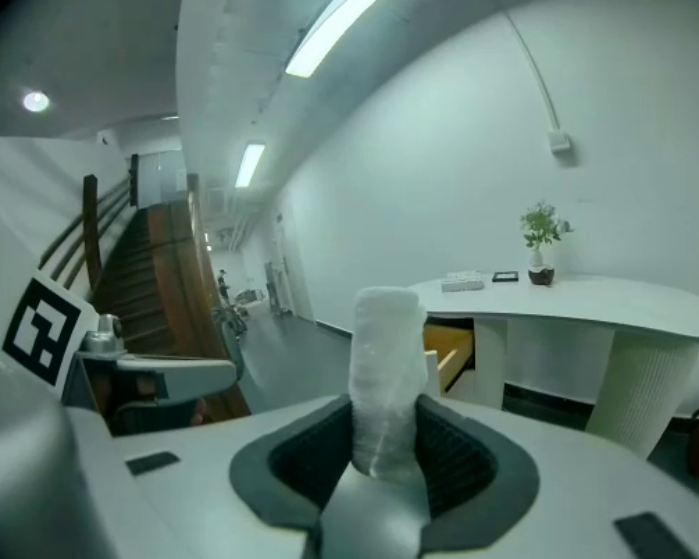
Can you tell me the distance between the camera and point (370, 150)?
1.501 meters

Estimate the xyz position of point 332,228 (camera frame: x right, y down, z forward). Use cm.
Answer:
(-17.7, -52.4, 216.8)

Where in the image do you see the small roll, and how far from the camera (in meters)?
[388,345], 0.090 meters

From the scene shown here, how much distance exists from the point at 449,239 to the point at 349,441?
123.0cm

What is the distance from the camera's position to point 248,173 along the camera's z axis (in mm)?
2523

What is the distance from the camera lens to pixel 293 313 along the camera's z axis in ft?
13.056

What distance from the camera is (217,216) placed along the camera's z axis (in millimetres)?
4046

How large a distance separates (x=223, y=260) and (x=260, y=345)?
248.9 cm

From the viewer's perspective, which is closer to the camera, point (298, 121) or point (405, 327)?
point (405, 327)

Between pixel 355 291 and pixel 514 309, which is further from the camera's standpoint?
pixel 355 291

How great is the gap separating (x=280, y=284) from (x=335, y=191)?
2672 millimetres

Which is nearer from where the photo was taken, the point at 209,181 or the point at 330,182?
the point at 330,182

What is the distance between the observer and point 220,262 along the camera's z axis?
4213mm

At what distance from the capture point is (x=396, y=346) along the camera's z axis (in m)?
0.090

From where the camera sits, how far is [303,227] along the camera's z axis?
2770 mm

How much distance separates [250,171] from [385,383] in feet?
10.112

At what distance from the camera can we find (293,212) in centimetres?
294.9

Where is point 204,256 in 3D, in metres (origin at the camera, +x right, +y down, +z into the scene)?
(-1.738, -0.290, 2.345)
